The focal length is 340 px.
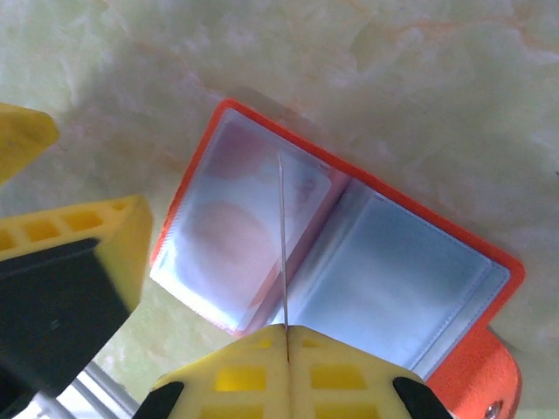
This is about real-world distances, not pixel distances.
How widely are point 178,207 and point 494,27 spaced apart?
15.6 centimetres

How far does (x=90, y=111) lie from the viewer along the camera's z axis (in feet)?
0.677

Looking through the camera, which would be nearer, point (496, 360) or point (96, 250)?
point (96, 250)

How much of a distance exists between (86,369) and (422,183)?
0.245 m

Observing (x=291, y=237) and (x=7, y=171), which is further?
(x=7, y=171)

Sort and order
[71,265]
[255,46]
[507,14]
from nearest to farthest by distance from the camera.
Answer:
1. [71,265]
2. [507,14]
3. [255,46]

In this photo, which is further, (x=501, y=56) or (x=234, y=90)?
(x=234, y=90)

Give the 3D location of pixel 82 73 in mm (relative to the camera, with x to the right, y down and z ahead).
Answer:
(-122, -84, 206)

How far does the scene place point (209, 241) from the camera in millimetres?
166

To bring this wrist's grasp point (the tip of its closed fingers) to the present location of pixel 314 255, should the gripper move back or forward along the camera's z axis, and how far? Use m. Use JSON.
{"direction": "forward", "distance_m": 0.057}

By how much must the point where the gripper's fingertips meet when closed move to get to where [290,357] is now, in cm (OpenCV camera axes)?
(0.0, -0.5, -2.0)

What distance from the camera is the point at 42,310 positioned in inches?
3.60

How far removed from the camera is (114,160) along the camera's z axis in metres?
0.203

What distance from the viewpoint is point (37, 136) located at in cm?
18.0

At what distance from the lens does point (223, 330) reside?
0.610 ft

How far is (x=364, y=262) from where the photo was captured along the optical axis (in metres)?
0.142

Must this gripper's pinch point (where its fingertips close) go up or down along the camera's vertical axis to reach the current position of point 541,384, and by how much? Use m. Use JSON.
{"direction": "down", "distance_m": 0.032}

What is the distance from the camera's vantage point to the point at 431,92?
138mm

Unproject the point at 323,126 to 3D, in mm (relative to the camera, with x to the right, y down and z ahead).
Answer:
(19, -38, 155)

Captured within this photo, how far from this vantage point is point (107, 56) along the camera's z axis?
197mm

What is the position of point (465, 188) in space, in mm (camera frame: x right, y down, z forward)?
(74, -9, 136)

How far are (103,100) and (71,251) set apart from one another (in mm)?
142

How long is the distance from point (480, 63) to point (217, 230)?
0.131 metres

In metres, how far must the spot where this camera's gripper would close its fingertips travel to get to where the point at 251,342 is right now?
0.016

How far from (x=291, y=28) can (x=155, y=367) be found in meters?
0.205

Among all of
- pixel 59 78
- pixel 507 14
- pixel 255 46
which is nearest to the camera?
pixel 507 14

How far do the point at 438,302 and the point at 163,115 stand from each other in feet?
0.537
